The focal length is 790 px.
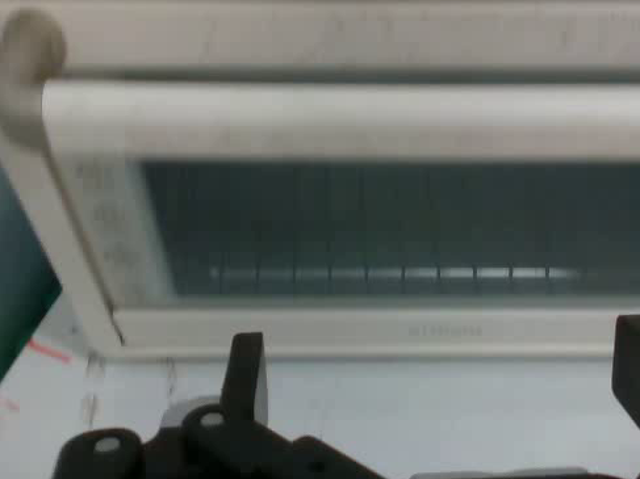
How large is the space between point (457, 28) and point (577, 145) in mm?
58

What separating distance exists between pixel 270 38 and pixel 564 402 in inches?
12.92

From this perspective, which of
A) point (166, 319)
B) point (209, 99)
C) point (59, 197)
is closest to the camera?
point (209, 99)

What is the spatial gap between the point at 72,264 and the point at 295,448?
0.32m

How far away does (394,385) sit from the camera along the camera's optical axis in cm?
51.3

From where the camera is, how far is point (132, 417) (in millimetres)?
504

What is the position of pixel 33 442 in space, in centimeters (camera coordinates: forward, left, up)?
(49.6, 17.8, -12.7)

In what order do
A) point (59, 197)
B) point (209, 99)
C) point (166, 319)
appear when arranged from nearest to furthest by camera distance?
point (209, 99) → point (59, 197) → point (166, 319)

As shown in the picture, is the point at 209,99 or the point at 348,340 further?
the point at 348,340

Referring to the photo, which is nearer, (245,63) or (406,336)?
(245,63)

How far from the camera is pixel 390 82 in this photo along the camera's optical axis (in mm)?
296

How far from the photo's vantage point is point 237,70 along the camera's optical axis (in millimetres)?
290

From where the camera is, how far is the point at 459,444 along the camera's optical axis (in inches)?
19.05

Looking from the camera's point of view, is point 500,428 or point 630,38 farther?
point 500,428

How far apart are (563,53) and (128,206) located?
223 millimetres

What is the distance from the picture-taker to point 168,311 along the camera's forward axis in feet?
1.56

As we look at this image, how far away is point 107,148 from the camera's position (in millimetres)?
254

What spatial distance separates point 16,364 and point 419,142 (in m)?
0.37

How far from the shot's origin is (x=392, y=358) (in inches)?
20.72

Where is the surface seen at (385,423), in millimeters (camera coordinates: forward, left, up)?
(494, -41, -115)

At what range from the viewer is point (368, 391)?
510 millimetres

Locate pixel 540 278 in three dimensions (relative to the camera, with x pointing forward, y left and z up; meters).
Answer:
(0.504, -0.139, -0.025)

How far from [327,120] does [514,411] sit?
0.31 meters
